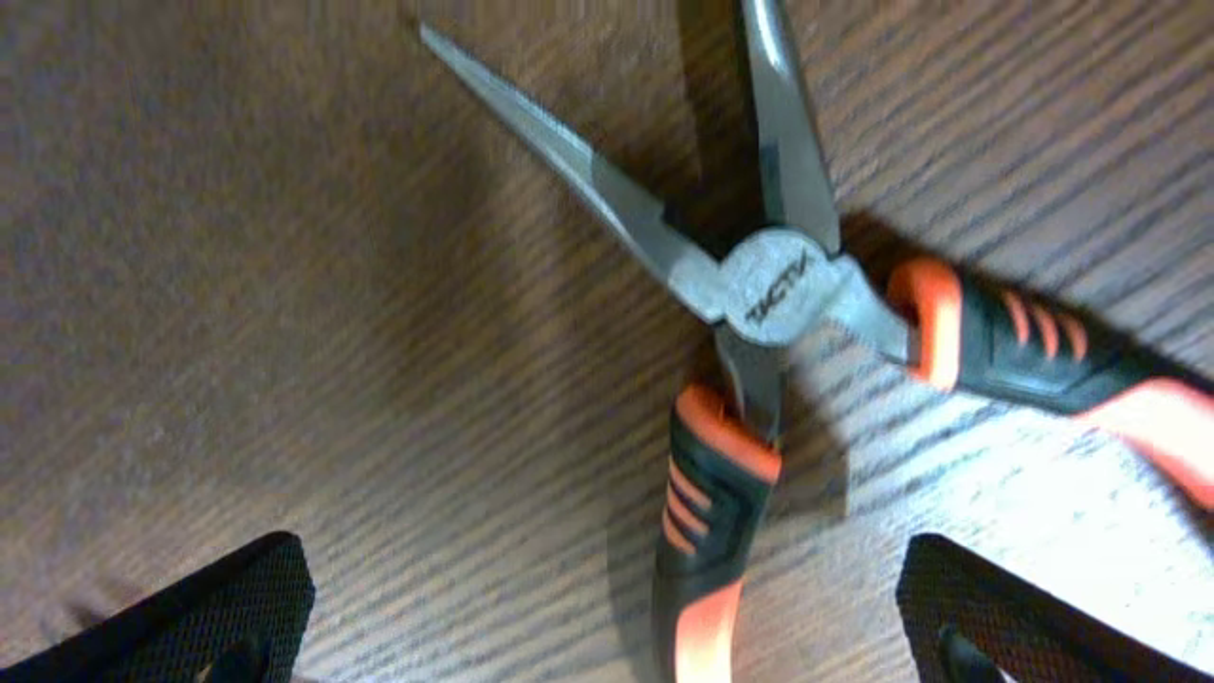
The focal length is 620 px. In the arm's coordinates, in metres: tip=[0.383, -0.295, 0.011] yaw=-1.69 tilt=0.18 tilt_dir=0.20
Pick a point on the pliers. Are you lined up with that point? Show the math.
Pliers: pixel (771, 285)
Where the gripper would land: (606, 503)
Offset right in the picture ≈ 0.024 m
Offset up in the picture ≈ 0.043 m
Picture right, in the arm's axes = (cos(yaw), sin(yaw)) = (cos(-1.69), sin(-1.69)) = (-0.119, -0.993)
Picture up, in the arm's axes = (-sin(yaw), cos(yaw)) = (0.993, -0.119)
Move = offset right × picture right + offset up × picture up = 0.024 × (-0.119, -0.993) + 0.043 × (0.993, -0.119) = (0.040, -0.029) m
Target = tip + move = (0.383, -0.295) + (0.040, -0.029) = (0.423, -0.324) m
Distance to move = √(0.040² + (-0.029)²) = 0.049 m
Lined up (within 0.02 m)? 0.049 ≥ 0.02, so no
